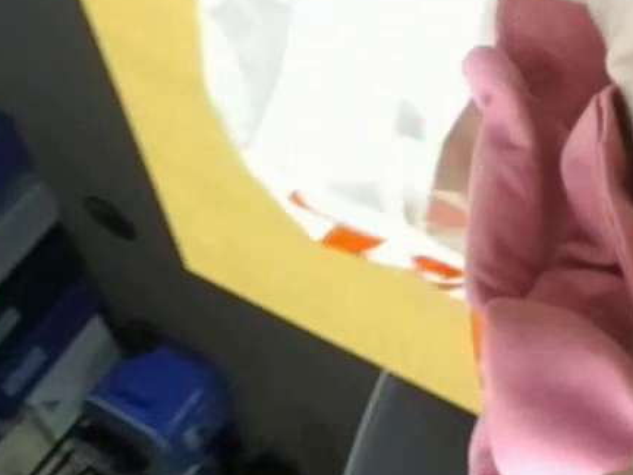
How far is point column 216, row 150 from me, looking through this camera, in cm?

86.5 cm.

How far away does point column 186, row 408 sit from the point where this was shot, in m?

About 4.471 m.

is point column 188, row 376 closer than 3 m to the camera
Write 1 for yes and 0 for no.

0

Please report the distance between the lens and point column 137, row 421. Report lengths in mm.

Point column 137, row 421 sits about 4457 mm away.

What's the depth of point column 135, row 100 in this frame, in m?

It's roughly 0.883 m from the lens.

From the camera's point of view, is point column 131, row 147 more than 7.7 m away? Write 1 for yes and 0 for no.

0

